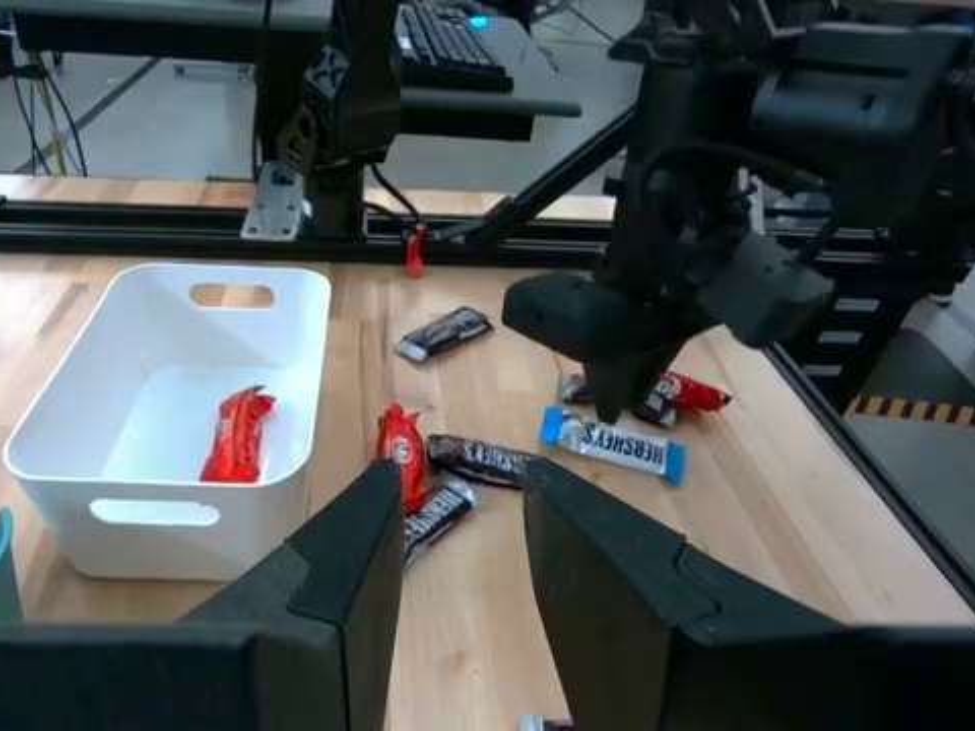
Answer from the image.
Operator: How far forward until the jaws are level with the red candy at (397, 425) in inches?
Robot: It's 10.8 in.
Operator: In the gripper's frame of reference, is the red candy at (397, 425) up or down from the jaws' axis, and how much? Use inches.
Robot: The up/down move of the end effector in its own frame that lines it up with the red candy at (397, 425) is 4.5 in down.
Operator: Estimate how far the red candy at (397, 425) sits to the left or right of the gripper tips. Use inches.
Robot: 0.7 in left to line up with the red candy at (397, 425).
